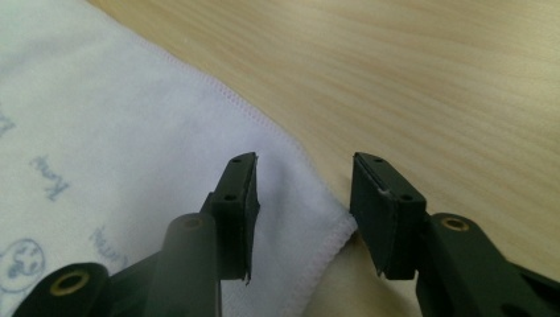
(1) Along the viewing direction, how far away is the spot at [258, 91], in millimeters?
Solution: Approximately 147 mm
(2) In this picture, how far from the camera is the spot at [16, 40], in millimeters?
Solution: Approximately 186 mm
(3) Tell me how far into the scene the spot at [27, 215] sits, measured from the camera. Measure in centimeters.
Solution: Approximately 12.0 cm
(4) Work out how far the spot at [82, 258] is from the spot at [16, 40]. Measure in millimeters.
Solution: Approximately 171 mm
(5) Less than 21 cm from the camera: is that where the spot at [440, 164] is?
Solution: Yes
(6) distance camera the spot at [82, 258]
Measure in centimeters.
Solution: Approximately 10.5 cm
